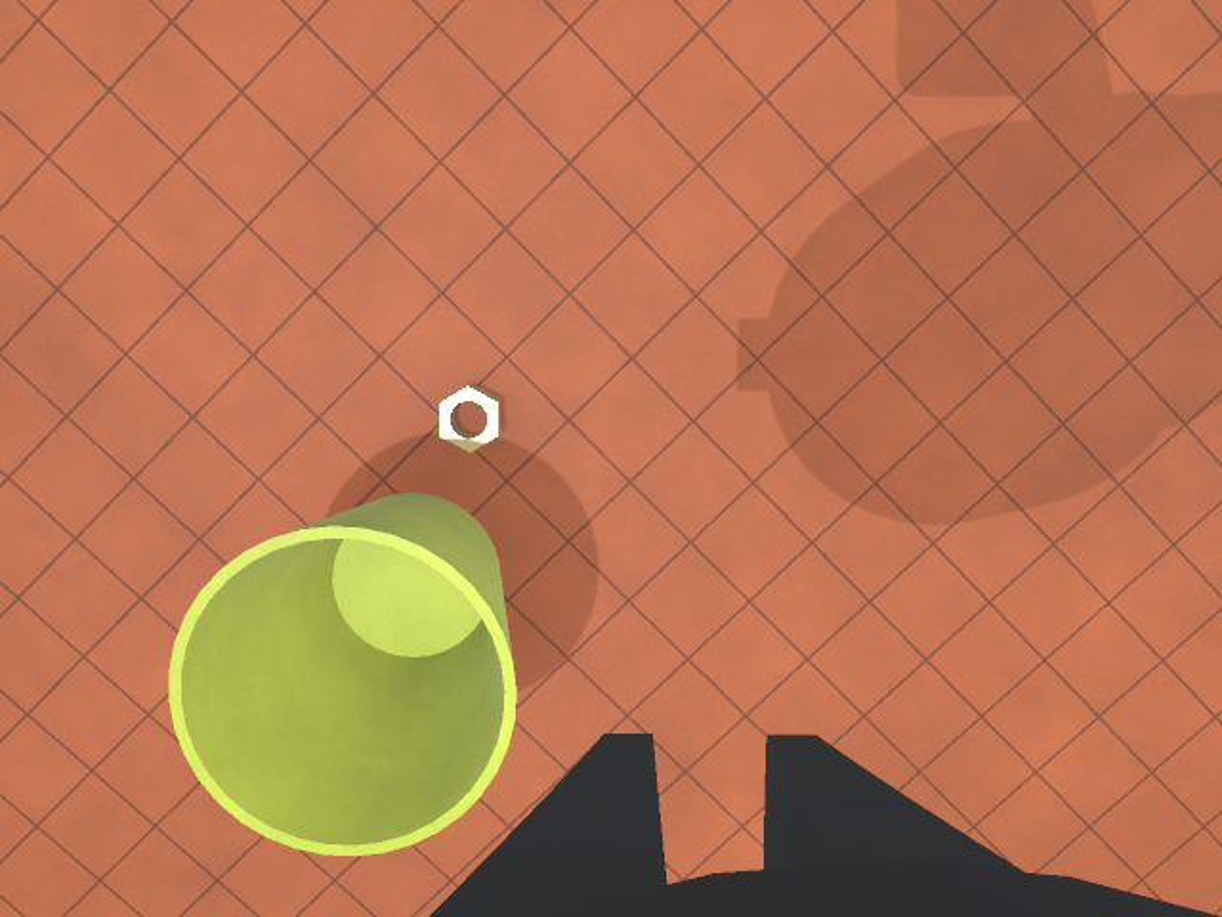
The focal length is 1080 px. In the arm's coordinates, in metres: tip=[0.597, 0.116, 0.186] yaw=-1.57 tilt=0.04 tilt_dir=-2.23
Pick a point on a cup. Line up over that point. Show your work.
Cup: pixel (350, 677)
Spot straight below the gripper: (633, 463)
Gap right in the image: about -0.093 m
Gap up in the image: about -0.066 m
Image right, in the arm's axes = (cos(yaw), sin(yaw)) = (cos(-1.57), sin(-1.57)) = (0.001, -1.000)
Image up, in the arm's axes = (-sin(yaw), cos(yaw)) = (1.000, 0.001)
Move = gap right * image right + gap up * image up = -0.093 * (0.001, -1.000) + (-0.066) * (1.000, 0.001) = (-0.066, 0.093) m
Goal = tip + move = (0.597, 0.116) + (-0.066, 0.093) = (0.531, 0.209) m
Length of the move = sqrt((-0.066)^2 + 0.093^2) = 0.114 m
Lined up before the move (within 0.02 m)? 0.114 >= 0.02, so no
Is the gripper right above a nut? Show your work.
Nut: pixel (461, 436)
Spot straight below the gripper: (633, 463)
Gap right in the image: about -0.058 m
Gap up in the image: about 0.011 m
Image right, in the arm's axes = (cos(yaw), sin(yaw)) = (cos(-1.57), sin(-1.57)) = (0.001, -1.000)
Image up, in the arm's axes = (-sin(yaw), cos(yaw)) = (1.000, 0.001)
Move = gap right * image right + gap up * image up = -0.058 * (0.001, -1.000) + 0.011 * (1.000, 0.001) = (0.011, 0.058) m
Goal = tip + move = (0.597, 0.116) + (0.011, 0.058) = (0.608, 0.174) m
Length of the move = sqrt(0.011^2 + 0.058^2) = 0.059 m
Lined up (within 0.02 m)? 0.059 >= 0.02, so no
